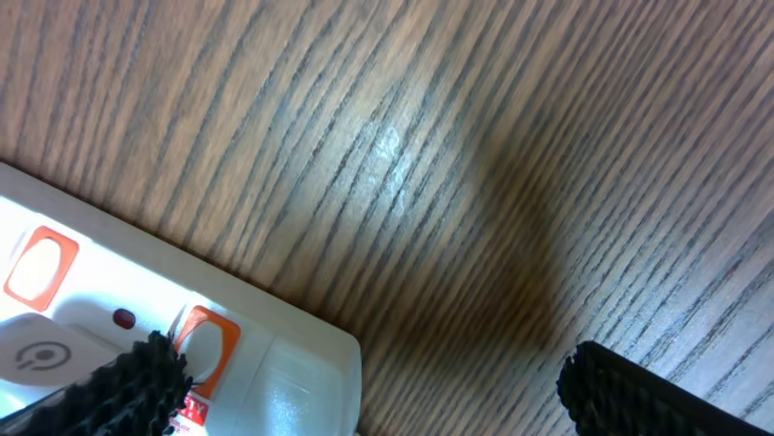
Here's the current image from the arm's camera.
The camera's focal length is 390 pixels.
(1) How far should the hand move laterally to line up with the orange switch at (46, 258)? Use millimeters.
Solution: left by 97
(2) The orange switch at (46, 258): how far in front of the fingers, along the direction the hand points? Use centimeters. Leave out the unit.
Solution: 2.4
